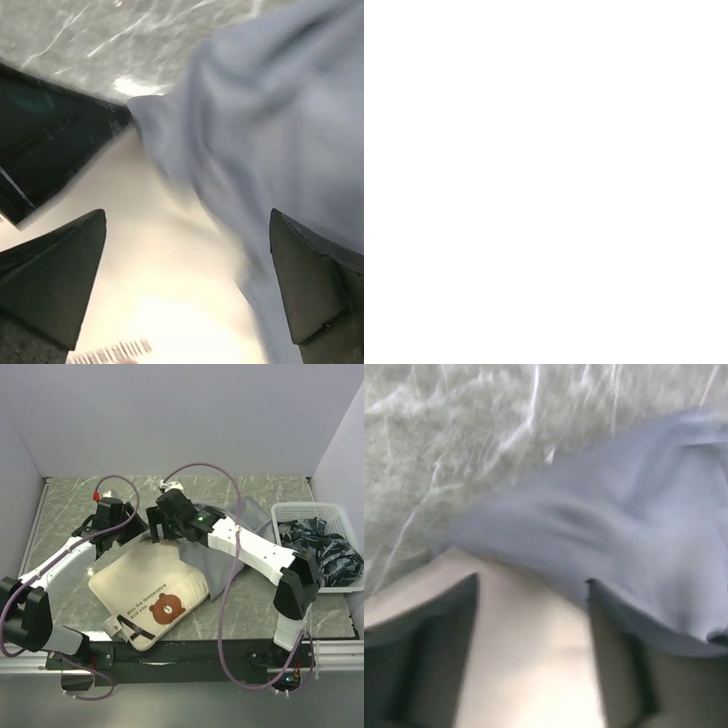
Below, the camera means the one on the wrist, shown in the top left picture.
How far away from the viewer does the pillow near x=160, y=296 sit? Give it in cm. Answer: ~26 cm
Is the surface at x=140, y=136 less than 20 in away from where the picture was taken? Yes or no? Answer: yes
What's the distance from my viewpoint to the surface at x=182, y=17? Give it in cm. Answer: ~31 cm
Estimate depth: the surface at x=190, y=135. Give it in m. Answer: ~0.25 m
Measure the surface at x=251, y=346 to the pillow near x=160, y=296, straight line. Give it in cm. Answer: ~9 cm
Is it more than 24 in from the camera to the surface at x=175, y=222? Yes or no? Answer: no
